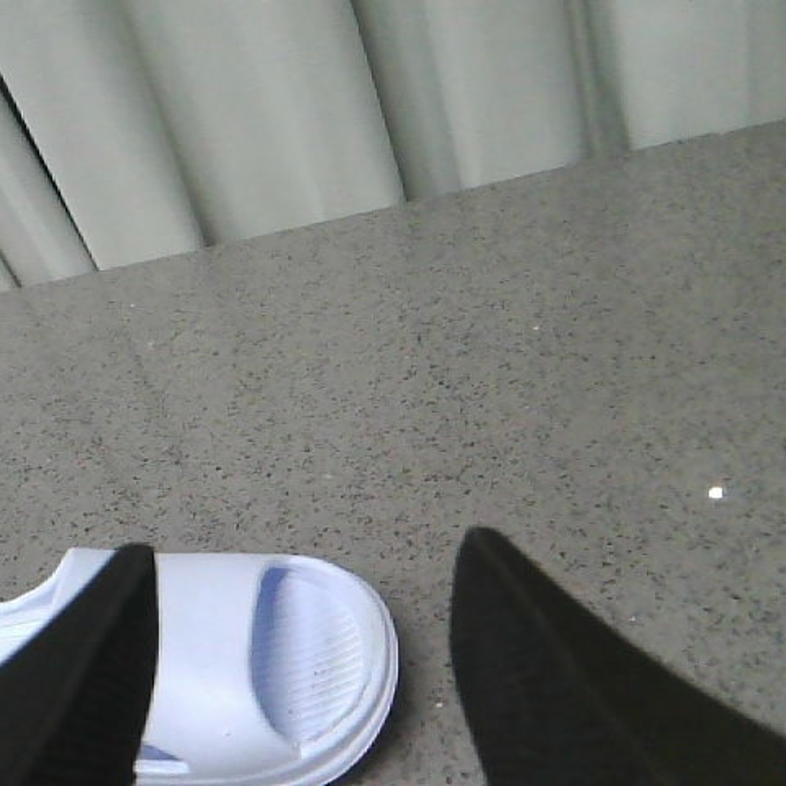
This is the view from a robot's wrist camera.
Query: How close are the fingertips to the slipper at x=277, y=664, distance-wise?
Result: Around 19.8 centimetres
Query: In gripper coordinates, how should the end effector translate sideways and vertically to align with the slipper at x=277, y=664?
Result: Left 1.0 centimetres; down 13.5 centimetres
